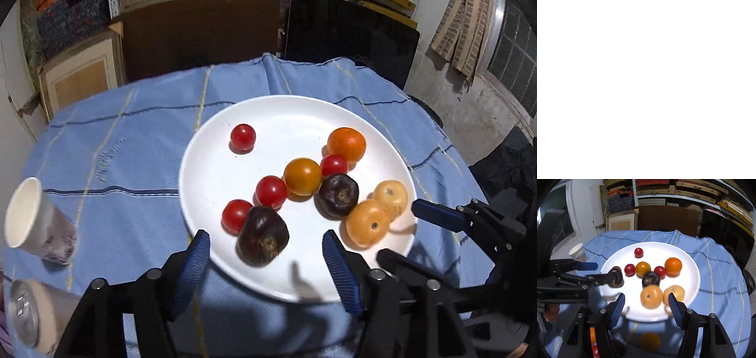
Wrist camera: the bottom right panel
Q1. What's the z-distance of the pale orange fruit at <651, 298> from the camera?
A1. about 147 millimetres

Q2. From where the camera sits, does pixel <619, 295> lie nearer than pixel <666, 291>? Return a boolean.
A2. true

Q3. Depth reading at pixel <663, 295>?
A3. about 152 millimetres

